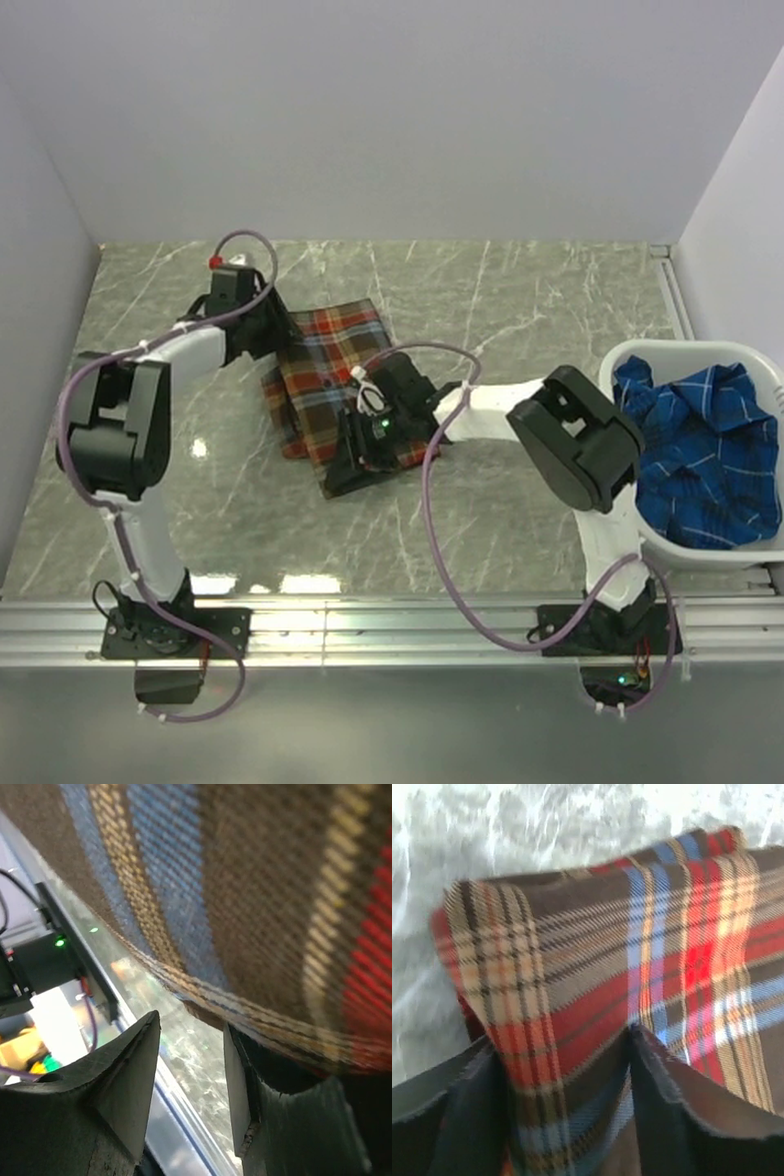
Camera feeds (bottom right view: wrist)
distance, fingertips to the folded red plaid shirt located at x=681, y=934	58 millimetres
